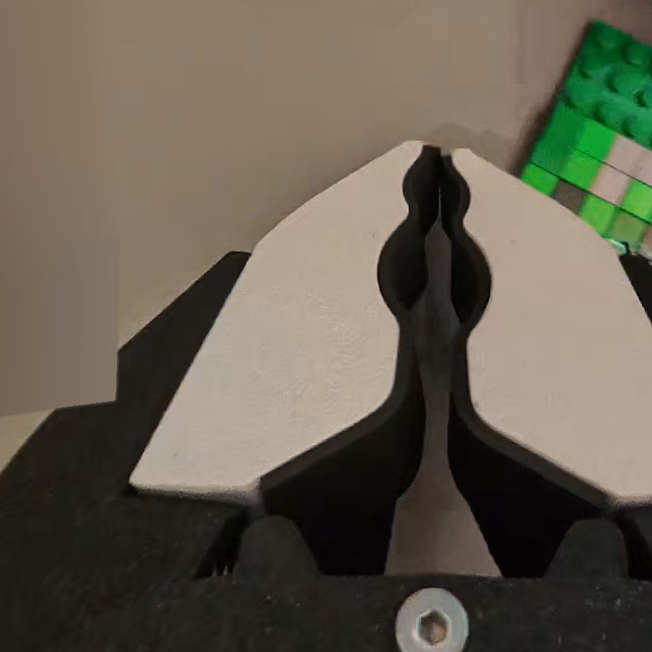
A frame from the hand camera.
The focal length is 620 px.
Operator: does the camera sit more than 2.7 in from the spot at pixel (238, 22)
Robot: yep
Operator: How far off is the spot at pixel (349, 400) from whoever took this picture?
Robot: around 3.0 in
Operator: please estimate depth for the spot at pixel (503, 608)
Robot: around 2.1 in
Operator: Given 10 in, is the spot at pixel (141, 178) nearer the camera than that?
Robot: yep
